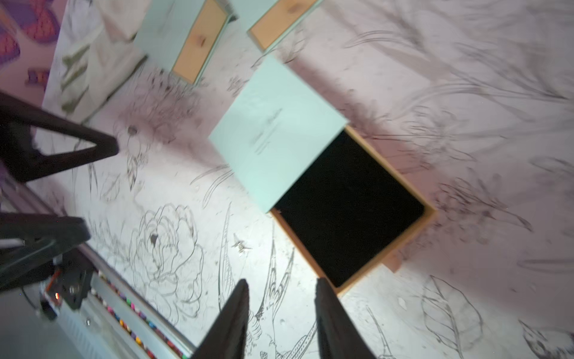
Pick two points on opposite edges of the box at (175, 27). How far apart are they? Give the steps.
Physical span ≈ 9.2 cm
Edges: (146, 13), (215, 47)
Apparent span = sqrt((215 - 146)^2 + (47 - 13)^2) = 77 px
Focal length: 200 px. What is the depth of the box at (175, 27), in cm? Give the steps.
Depth = focal length * physical span / apparent span = 200 * 9.2 / 77 = 23.9 cm
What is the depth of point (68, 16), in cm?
40.9
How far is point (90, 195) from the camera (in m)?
0.33
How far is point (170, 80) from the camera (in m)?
0.27
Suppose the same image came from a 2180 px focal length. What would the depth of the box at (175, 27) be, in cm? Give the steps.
Depth = focal length * physical span / apparent span = 2180 * 9.2 / 77 = 260.5 cm
